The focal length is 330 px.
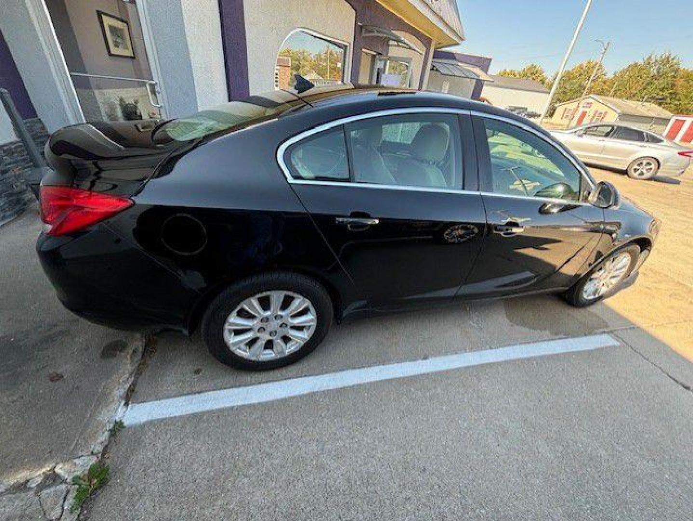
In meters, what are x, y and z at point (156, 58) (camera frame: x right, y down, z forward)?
(-2.16, -2.29, 3.75)

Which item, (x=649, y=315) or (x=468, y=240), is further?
(x=649, y=315)

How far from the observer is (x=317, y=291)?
6.25 feet

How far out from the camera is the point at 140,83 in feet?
13.8

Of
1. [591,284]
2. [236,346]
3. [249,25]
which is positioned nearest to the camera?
[236,346]

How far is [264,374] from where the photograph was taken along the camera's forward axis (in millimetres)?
2084

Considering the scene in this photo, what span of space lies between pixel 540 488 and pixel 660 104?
67.0 metres

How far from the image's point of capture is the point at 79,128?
1.96m

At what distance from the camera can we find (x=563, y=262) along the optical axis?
260cm

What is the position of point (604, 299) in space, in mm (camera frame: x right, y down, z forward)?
(2591, 390, 3324)

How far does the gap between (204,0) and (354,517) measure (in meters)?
4.77

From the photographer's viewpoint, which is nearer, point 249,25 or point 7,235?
point 7,235

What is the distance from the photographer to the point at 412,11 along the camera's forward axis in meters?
7.51

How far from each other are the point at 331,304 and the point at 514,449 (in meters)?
1.29

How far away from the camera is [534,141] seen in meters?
2.31

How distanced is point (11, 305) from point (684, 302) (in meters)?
5.98

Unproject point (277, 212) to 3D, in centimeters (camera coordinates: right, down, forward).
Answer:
(-34, -23, 164)

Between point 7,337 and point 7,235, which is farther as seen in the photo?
point 7,235

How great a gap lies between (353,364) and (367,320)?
1.34 feet

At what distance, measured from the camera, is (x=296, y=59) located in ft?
20.5

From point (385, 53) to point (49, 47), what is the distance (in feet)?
27.5

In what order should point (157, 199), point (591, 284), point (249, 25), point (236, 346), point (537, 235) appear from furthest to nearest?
point (249, 25)
point (591, 284)
point (537, 235)
point (236, 346)
point (157, 199)

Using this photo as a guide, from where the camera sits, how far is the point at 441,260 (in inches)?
83.6
